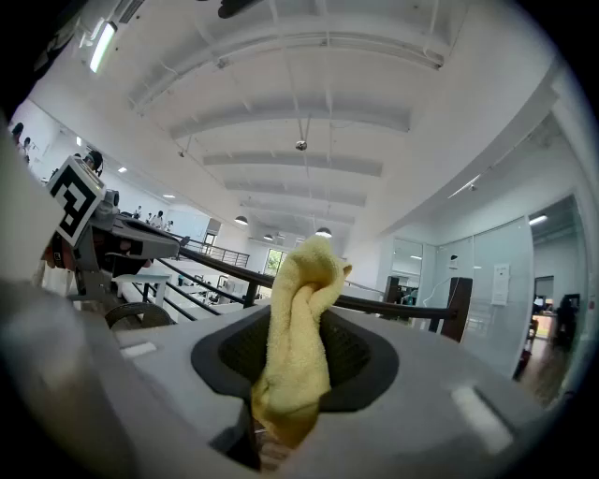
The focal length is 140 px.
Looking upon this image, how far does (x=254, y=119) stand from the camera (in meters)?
2.227

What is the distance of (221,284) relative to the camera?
245.04 inches

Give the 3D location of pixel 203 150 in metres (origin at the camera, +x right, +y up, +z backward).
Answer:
(-2.837, 2.653, -3.473)

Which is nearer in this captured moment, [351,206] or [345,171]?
[345,171]

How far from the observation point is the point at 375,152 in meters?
2.621

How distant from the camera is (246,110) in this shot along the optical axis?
2.180 meters

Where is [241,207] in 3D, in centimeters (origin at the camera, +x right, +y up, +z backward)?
(-251.2, 134.5, -610.3)

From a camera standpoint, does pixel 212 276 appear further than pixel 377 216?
Yes

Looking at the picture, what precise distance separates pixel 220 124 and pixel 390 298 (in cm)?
475.6

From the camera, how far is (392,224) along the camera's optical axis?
2.189 m

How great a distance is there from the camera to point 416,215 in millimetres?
1699

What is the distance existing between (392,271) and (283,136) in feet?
13.889

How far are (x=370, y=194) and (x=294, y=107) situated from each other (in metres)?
3.100

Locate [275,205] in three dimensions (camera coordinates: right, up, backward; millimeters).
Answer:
(-868, 1309, -5749)

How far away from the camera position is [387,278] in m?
2.112

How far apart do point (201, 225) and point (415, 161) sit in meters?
7.189

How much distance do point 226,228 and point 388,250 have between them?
6272 millimetres

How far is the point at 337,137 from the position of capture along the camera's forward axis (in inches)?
99.45

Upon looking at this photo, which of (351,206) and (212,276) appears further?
(212,276)

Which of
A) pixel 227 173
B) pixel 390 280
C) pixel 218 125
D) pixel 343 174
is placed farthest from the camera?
pixel 227 173

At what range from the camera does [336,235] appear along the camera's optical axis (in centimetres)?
650.1

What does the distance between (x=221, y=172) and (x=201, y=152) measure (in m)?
0.992

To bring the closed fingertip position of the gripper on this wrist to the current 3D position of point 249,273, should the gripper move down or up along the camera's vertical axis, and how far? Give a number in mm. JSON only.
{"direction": "down", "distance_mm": 213}

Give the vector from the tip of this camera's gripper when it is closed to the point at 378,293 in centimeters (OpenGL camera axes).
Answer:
(144.8, -94.0, -209.0)

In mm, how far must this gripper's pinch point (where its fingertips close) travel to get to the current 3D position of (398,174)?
2952

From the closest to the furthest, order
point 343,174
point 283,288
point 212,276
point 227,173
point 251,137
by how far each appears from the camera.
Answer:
1. point 283,288
2. point 251,137
3. point 343,174
4. point 227,173
5. point 212,276

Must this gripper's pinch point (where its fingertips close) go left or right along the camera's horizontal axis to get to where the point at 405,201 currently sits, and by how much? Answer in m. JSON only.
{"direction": "right", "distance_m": 1.656}
